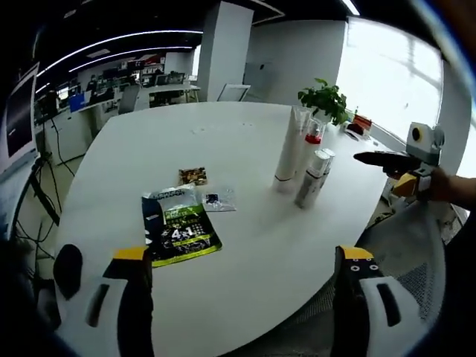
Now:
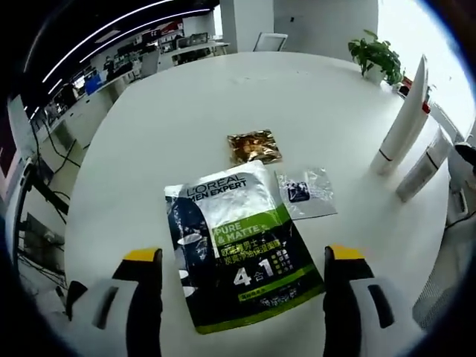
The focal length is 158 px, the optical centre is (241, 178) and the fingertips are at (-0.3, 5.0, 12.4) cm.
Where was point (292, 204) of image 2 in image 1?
[207, 204]
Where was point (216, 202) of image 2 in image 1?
[168, 201]
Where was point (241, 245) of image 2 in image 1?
[177, 220]
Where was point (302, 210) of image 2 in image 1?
[212, 207]
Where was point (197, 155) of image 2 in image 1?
[160, 178]
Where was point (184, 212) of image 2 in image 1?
[151, 205]
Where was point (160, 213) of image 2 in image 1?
[136, 205]
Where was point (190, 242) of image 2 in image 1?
[152, 218]
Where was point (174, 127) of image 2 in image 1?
[147, 160]
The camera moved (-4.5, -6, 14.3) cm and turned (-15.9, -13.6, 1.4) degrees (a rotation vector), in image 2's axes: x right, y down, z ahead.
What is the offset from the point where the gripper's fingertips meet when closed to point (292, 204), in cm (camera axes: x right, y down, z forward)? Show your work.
In image 1: (207, 204)
Lens distortion: small
Corrected for the turn = (207, 204) rotated by (15.9, 13.6, -1.4) degrees = (245, 160)
Shift in x = 245 - 292 = -47 px
Pixels from centre = 245 - 241 = 4 px
Depth = (focal length * move right - pixels from centre * move ahead) / shift = (158 * (-4.5) - 4 * 14.3) / (-47) = (-711 - 57.2) / (-47) = -768.2 / (-47) = 16.3 cm
Right of the camera ≈ 5.5 cm
Down from the camera ≈ 2.9 cm
From the fingertips = (right, down, depth) - fingertips = (5.5, 2.9, 16.3) - (-0.3, 5.0, 12.4) = (5.8, -2.1, 3.9) cm
Between the fingers? no
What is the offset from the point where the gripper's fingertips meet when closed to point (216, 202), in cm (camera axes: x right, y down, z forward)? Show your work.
In image 1: (168, 201)
Lens distortion: small
Corrected for the turn = (168, 201) rotated by (15.9, 13.6, -1.4) degrees = (210, 158)
Shift in y = 158 - 202 = -44 px
Pixels from centre = 158 - 178 = -20 px
Depth = (focal length * move down - pixels from centre * move ahead) / shift = (158 * (-6) - (-20) * 14.3) / (-44) = (-948 - (-286)) / (-44) = -662 / (-44) = 15.0 cm
Right of the camera ≈ -2.5 cm
Down from the camera ≈ 2.4 cm
From the fingertips = (right, down, depth) - fingertips = (-2.5, 2.4, 15.0) - (-0.3, 5.0, 12.4) = (-2.2, -2.6, 2.6) cm
Between the fingers? no
